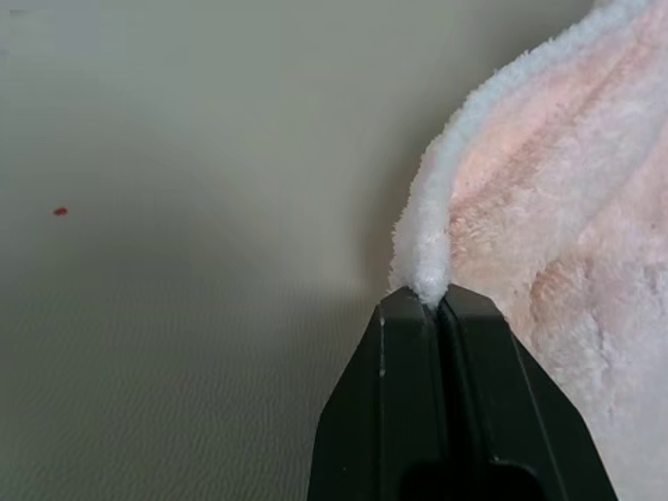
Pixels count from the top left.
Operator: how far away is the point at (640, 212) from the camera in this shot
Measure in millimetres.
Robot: 122 millimetres
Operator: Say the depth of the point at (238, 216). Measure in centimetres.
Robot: 11.9 centimetres
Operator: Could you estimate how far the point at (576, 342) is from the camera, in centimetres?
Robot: 10.2 centimetres
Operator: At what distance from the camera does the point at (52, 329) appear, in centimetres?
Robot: 9.9 centimetres
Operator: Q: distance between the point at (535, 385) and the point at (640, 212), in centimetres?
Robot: 7.7 centimetres
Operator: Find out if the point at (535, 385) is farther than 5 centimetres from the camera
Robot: Yes
